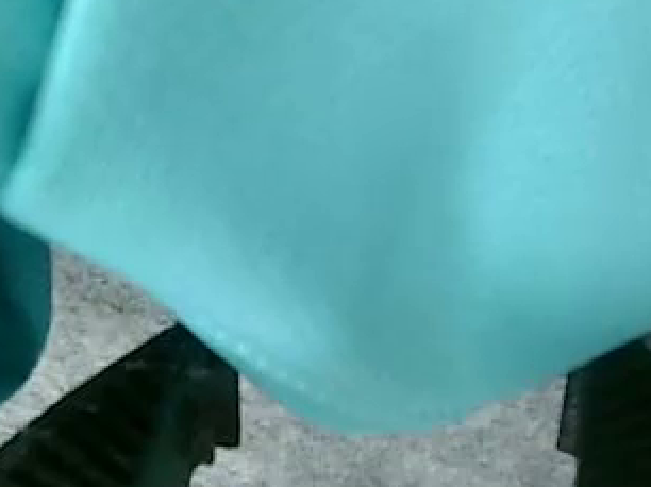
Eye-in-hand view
Checking: how far is the surface at column 575, row 71 from my camera right now? Use centimeters. Number only.
7.9

Checking: how far is the surface at column 54, row 79 from my camera right now? Use centimeters. Number only.
6.7

Checking: how far is the surface at column 126, row 11 from my camera right now? Use centimeters. Number only.
6.6

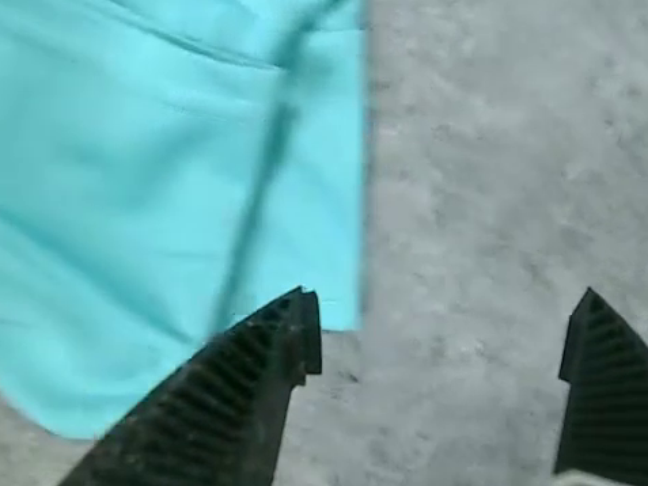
Checking: how far is the surface at column 287, row 247 from my camera right now? Use centimeters. Number only.
21.1

Checking: how far is the surface at column 129, row 232 from my camera right now? Use centimeters. Number only.
21.1

Checking: how far is the surface at column 594, row 69 from my camera right now? Use centimeters. Number only.
19.7

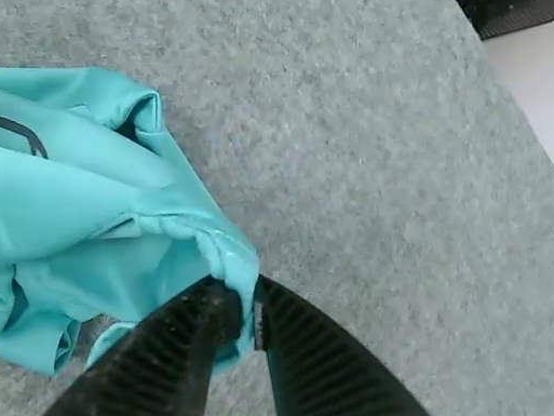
Checking: how far is the surface at column 36, row 41 from my camera right now? Use centimeters. Number only.
27.0

Checking: how far is the surface at column 423, row 126 from my camera right now? Use centimeters. Number only.
37.9

Checking: how far is the surface at column 53, row 348 from my camera right now? Use centimeters. Number only.
21.9

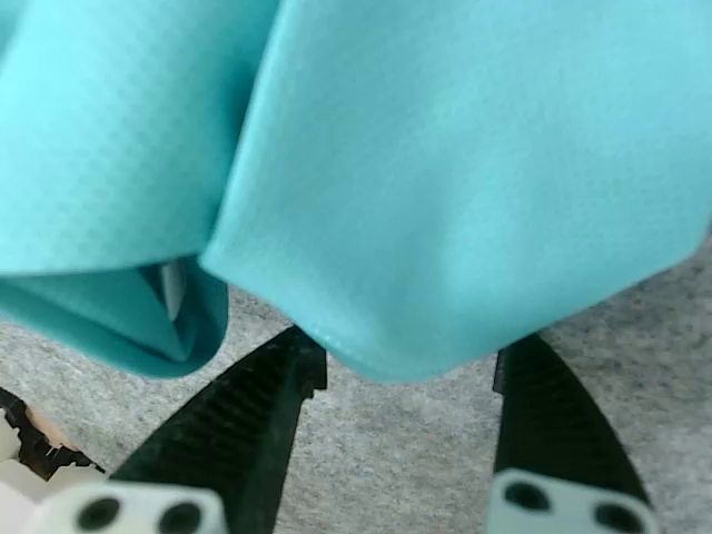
Checking: how far is the surface at column 626, row 263 from my camera right now? Use centimeters. Number only.
8.3

Checking: how far is the surface at column 594, row 235 from my camera right now? Use centimeters. Number only.
8.1

Checking: how far is the surface at column 493, row 82 from my camera right now? Use centimeters. Number only.
6.8

